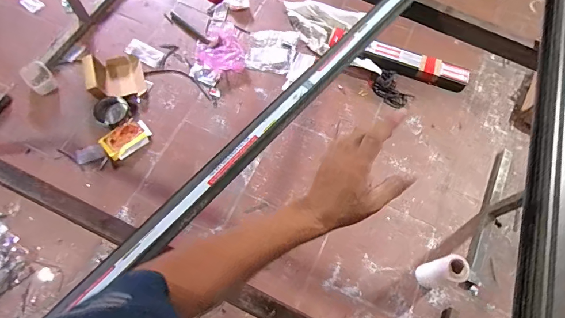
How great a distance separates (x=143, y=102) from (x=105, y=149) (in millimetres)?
268

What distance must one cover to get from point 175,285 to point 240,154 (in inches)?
10.79

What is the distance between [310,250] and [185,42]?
1.165m

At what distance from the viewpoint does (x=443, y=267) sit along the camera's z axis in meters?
1.219

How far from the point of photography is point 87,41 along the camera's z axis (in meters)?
1.718

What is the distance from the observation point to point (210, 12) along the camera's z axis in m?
1.920

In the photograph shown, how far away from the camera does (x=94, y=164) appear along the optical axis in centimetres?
151.0

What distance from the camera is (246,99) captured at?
1.696 meters

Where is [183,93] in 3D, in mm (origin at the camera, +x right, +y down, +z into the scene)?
(-462, -304, 1685)

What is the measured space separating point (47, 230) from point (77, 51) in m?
0.835

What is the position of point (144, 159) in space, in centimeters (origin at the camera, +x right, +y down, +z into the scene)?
(-59.2, 0.4, 154.8)

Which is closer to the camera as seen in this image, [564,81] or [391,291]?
[564,81]

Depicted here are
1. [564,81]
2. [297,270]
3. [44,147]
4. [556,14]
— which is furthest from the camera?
[44,147]

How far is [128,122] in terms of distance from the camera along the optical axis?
61.51 inches

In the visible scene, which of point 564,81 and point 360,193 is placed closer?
point 360,193

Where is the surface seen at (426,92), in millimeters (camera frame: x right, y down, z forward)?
(707, -326, 1765)

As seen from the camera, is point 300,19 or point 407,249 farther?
point 300,19

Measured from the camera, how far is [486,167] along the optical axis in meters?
1.605

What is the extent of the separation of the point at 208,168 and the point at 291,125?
992 mm

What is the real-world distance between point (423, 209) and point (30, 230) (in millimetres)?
1570

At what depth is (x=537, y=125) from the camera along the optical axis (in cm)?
72.5

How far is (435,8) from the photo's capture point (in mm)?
865

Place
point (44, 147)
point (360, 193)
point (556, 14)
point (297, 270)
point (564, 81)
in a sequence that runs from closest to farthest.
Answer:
1. point (360, 193)
2. point (564, 81)
3. point (556, 14)
4. point (297, 270)
5. point (44, 147)
